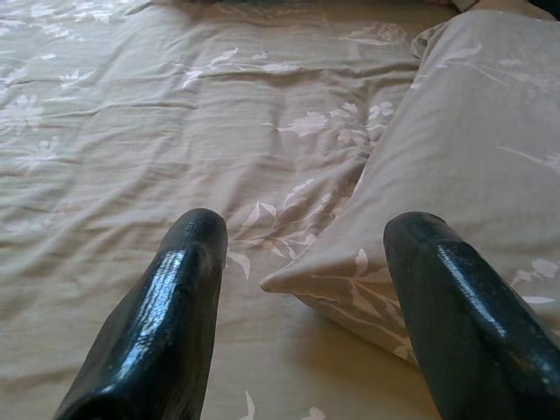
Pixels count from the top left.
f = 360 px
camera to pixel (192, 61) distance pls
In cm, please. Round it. Approx. 64 centimetres.
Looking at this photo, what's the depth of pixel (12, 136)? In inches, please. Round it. Approx. 19 inches.
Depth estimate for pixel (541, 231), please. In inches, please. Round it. Approx. 11 inches.
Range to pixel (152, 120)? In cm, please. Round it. Approx. 53 centimetres.
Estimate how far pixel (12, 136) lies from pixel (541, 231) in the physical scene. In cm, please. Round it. Approx. 64 centimetres.
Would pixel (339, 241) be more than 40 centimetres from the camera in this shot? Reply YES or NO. NO.
